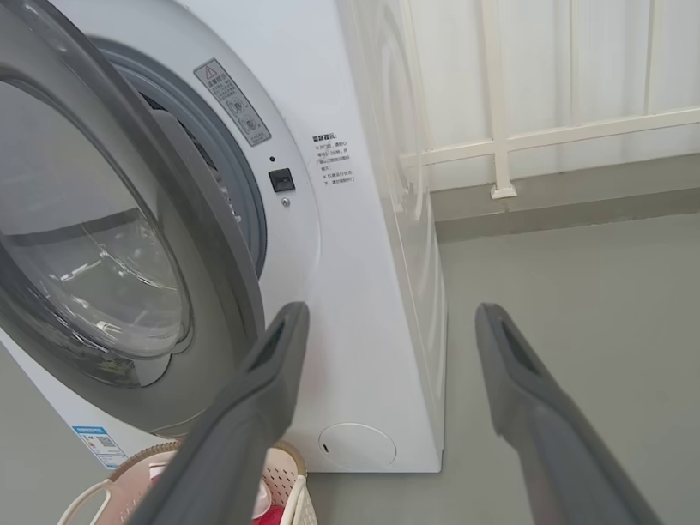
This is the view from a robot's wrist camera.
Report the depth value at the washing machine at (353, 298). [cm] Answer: 41.3 centimeters, roughly.
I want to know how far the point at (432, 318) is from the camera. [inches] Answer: It's 22.6 inches away.
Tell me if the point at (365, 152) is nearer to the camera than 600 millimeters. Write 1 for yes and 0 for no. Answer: 1
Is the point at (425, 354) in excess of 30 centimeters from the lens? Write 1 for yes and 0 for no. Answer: 1
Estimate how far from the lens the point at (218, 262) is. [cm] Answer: Its depth is about 27.3 centimeters.
